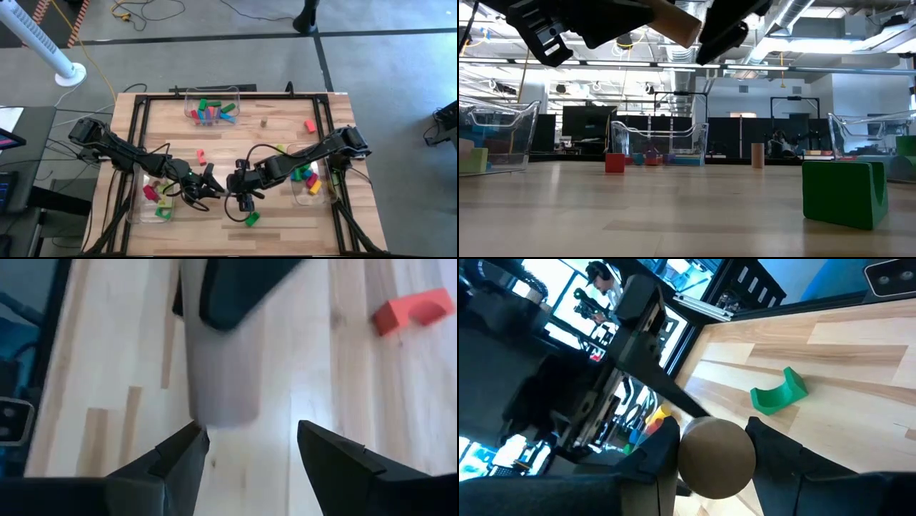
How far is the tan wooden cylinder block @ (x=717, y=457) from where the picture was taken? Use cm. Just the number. 8.7
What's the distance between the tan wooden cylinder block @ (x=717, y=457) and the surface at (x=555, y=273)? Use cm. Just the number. 322.2
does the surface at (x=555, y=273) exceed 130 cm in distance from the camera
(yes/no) yes
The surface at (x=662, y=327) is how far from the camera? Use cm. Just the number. 19.2
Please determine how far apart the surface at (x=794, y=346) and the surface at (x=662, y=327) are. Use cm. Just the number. 21.8
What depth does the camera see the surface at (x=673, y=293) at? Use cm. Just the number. 54.9
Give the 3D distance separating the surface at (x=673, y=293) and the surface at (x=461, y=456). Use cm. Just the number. 423.9
